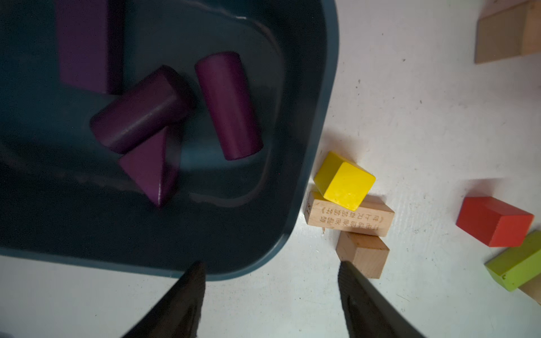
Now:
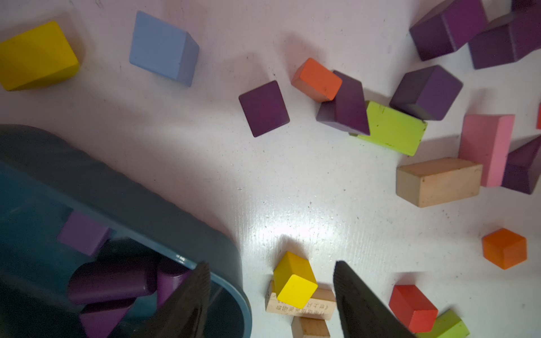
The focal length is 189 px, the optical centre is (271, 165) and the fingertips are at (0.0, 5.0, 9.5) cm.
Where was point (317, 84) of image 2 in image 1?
out of view
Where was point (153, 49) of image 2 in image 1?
out of view
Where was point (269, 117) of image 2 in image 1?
out of view
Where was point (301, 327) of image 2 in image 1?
[352, 241]
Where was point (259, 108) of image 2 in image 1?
out of view
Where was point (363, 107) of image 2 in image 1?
out of view
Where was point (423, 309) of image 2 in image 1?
[514, 215]
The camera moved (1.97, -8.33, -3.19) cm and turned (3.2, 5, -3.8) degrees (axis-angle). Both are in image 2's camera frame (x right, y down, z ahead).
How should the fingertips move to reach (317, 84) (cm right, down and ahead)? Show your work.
Same point in image 1: out of view, so can't triangulate
Depth by eye ≈ 13.5 cm
Right of the camera ≈ 3.3 cm
Down from the camera ≈ -5.5 cm
From the fingertips = (right, down, depth) - fingertips = (3.3, -5.5, 13.5) - (0.0, 5.0, 9.5) = (3.3, -10.5, 4.0) cm
Would closing now pinch that exact spot? no
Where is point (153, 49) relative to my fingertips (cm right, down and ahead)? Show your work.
Same point in image 1: out of view, so can't triangulate
Depth by eye ≈ 11.8 cm
Right of the camera ≈ -7.4 cm
Down from the camera ≈ -6.8 cm
From the fingertips = (right, down, depth) - fingertips = (-7.4, -6.8, 11.8) - (0.0, 5.0, 9.5) = (-7.4, -11.8, 2.3) cm
Would closing now pinch that exact spot? no
